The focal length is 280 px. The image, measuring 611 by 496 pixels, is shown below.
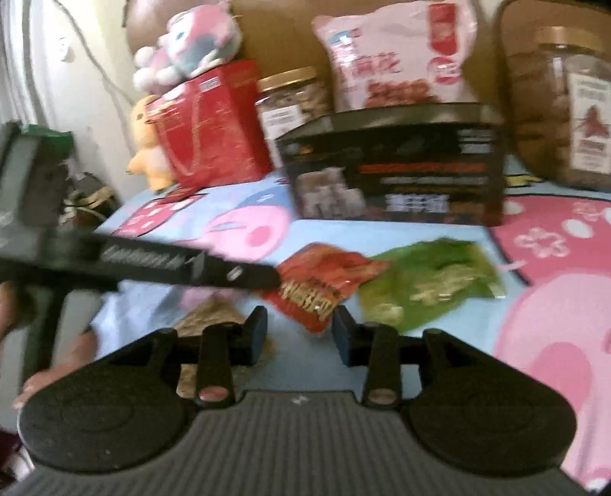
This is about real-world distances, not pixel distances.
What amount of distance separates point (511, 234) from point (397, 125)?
0.119m

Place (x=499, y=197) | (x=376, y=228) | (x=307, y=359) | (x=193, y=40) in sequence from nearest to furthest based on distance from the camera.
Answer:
(x=307, y=359) → (x=499, y=197) → (x=376, y=228) → (x=193, y=40)

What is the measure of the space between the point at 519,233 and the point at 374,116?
19.9 centimetres

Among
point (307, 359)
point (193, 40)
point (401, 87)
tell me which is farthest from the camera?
point (193, 40)

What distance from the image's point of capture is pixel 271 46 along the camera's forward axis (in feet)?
1.313

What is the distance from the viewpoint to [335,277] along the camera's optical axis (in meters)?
0.148

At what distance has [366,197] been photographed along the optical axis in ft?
0.752

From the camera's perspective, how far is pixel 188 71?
37.3cm

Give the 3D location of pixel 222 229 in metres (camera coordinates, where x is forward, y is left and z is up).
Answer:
(0.313, 0.084, 0.017)

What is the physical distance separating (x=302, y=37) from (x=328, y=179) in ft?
1.009

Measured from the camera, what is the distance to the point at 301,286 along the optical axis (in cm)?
14.6

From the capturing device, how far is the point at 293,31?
369 mm

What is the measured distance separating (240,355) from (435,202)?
0.600 ft

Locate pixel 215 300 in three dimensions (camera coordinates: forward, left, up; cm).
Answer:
(19.3, 5.8, -4.0)

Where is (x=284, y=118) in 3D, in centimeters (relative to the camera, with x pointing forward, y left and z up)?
(35.4, 1.8, 16.8)

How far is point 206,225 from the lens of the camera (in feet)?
1.104

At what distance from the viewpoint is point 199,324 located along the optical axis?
17.3cm

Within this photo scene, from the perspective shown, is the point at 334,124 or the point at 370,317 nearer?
the point at 370,317

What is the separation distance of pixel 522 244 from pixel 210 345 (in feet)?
0.672

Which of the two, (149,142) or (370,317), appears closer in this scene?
(370,317)

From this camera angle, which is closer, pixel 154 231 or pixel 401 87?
pixel 401 87

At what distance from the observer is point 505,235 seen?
17.1 cm

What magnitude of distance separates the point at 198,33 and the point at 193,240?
1.065ft
